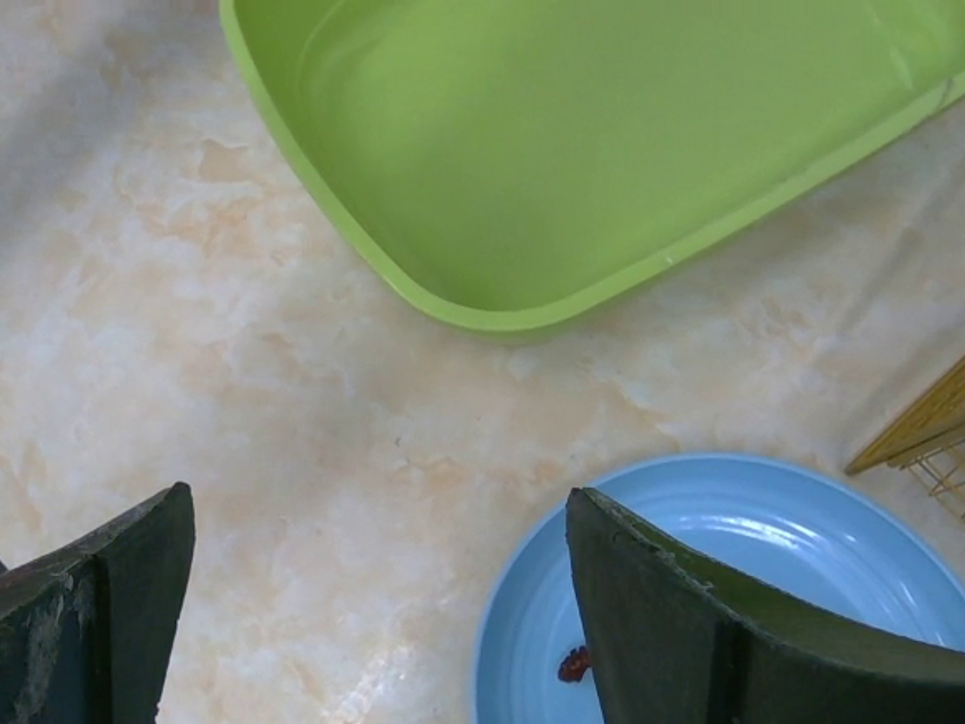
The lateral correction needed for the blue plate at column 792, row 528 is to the right.
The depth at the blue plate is 30 centimetres.
